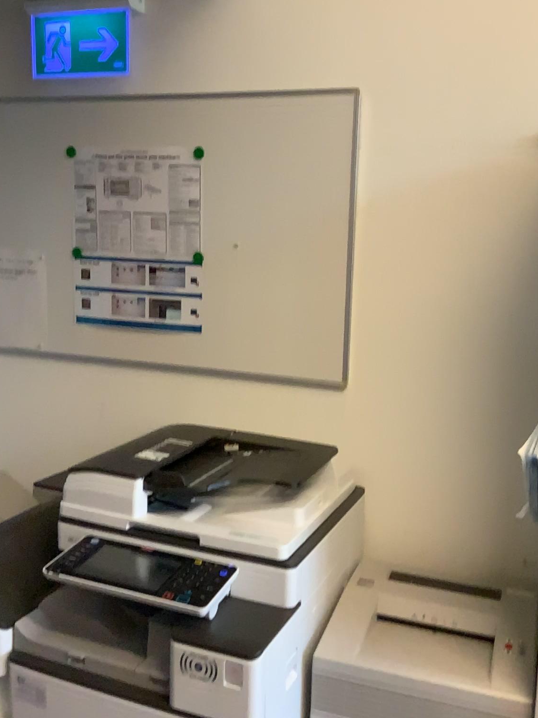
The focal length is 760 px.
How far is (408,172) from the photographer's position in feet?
6.01

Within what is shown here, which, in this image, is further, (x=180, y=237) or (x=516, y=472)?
(x=180, y=237)

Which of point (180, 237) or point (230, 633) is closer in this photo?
point (230, 633)

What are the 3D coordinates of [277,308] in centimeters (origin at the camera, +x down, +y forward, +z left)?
(-13, 201, -2)

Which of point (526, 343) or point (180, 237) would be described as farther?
point (180, 237)

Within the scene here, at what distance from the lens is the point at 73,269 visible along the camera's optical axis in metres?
2.22

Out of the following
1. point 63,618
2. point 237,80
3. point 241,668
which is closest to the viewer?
point 241,668

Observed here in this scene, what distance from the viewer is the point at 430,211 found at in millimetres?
1829

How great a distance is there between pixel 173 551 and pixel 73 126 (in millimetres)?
1234

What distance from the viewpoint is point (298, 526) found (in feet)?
5.31

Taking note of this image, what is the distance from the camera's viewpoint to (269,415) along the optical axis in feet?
6.84

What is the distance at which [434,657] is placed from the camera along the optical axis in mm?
1565

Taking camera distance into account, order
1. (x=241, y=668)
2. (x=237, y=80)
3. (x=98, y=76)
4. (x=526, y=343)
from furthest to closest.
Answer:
1. (x=98, y=76)
2. (x=237, y=80)
3. (x=526, y=343)
4. (x=241, y=668)

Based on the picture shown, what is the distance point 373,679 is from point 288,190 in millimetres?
1158

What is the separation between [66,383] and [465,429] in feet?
3.89

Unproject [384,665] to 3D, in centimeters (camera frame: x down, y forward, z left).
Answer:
(62, 154, -23)

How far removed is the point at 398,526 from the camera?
78.3 inches

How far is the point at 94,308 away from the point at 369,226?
0.85 metres

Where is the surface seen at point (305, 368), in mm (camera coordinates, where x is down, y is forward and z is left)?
(26, 2008, -97)

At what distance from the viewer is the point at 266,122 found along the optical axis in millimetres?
1927

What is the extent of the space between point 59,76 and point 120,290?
0.62 m

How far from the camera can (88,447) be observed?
2316mm

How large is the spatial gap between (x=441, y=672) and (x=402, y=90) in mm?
1298
